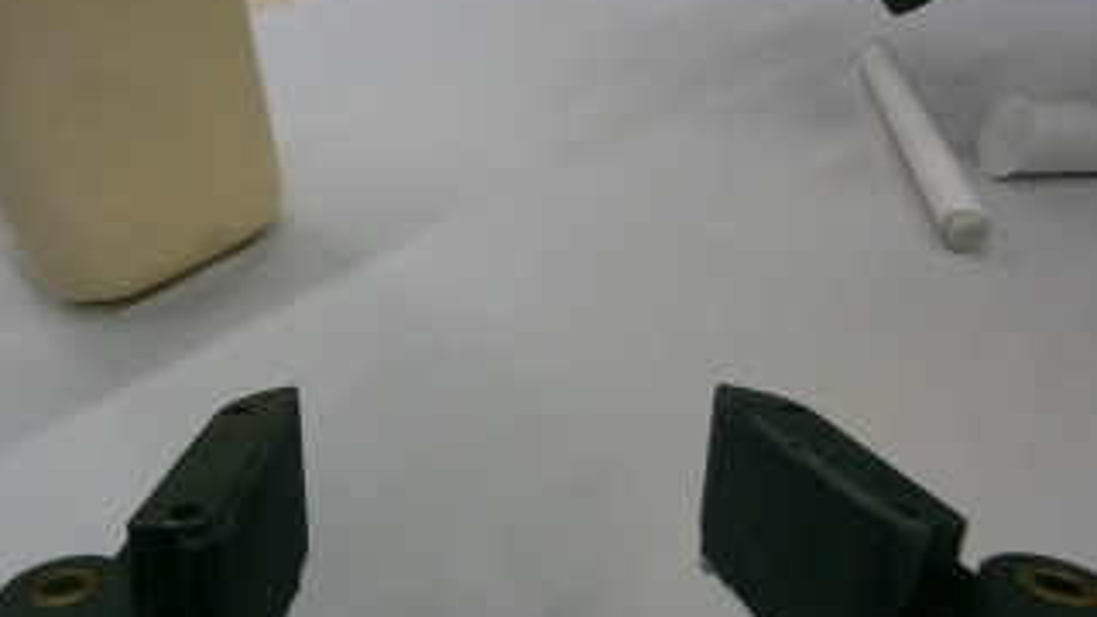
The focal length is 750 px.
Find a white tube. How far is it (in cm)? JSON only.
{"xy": [1043, 138], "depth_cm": 25.0}
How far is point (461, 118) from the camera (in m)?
0.317
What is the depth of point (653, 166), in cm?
28.4
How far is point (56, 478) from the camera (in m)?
0.186
